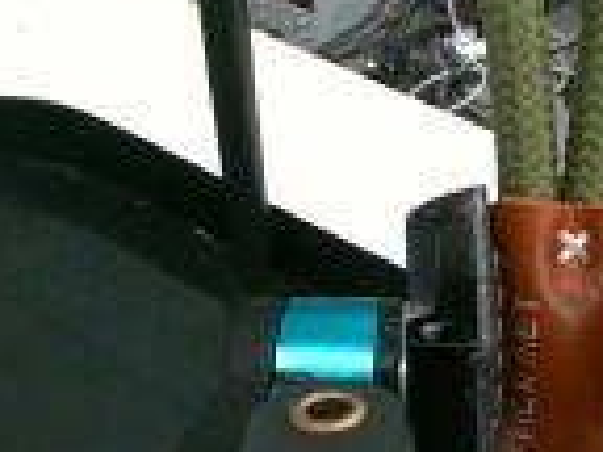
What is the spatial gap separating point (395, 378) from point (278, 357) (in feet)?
0.04

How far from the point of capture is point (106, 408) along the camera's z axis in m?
0.27

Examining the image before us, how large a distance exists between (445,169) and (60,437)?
0.18 m

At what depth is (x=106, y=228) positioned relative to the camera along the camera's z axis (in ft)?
1.05

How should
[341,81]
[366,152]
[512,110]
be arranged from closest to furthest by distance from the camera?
[512,110] → [366,152] → [341,81]

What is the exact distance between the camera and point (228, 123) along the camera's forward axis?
0.24 metres

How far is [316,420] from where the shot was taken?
6.7 centimetres

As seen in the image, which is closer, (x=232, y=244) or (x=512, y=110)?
(x=512, y=110)

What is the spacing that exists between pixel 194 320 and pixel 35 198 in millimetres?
79

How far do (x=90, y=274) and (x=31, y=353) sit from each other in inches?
1.32

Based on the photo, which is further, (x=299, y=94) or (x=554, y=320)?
(x=299, y=94)

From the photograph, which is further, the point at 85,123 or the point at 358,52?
the point at 358,52

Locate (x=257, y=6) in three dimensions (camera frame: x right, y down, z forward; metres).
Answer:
(-0.067, -0.368, 1.563)

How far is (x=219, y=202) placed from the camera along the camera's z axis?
303mm

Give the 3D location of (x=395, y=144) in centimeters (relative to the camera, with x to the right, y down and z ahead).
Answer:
(3.9, -3.3, 37.2)

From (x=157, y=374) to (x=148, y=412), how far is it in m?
0.01

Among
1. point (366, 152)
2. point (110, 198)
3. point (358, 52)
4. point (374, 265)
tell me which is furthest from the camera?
point (358, 52)

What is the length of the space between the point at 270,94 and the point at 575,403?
1.049 feet

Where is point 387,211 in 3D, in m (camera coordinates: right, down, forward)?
(0.033, -0.006, 0.344)

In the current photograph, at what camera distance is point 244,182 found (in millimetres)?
260

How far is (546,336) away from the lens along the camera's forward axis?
9.0 cm

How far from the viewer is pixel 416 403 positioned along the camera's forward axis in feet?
0.25

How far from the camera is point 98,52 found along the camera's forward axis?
1.357 ft
